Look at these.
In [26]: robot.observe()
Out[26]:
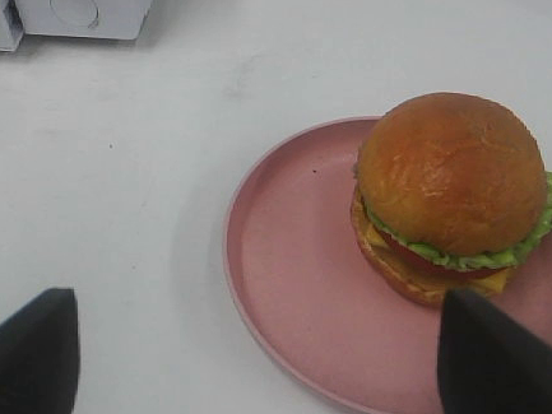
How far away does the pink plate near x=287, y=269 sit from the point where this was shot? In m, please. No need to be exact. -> 0.40
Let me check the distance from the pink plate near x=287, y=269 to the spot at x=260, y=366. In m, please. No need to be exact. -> 0.06
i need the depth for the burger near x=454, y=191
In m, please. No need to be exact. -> 0.32
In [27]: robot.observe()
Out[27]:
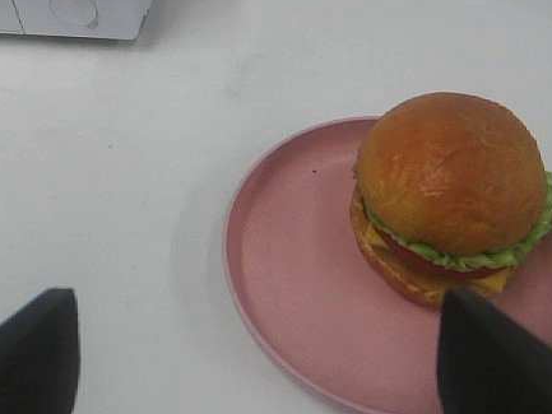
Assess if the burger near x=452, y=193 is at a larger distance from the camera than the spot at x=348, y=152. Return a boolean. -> false
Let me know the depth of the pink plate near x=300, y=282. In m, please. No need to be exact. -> 0.39
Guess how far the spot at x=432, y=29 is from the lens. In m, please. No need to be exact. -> 0.55
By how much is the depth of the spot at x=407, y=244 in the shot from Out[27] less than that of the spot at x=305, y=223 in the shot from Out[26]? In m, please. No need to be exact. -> 0.07
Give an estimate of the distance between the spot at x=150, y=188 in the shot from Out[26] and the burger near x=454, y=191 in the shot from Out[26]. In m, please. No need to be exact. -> 0.21
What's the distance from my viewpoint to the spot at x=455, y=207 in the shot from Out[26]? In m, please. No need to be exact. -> 0.32
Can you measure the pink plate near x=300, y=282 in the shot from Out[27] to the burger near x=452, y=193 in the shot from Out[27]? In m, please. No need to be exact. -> 0.12
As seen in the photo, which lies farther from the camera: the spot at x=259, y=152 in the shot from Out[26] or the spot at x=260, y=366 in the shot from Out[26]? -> spot at x=259, y=152 in the shot from Out[26]
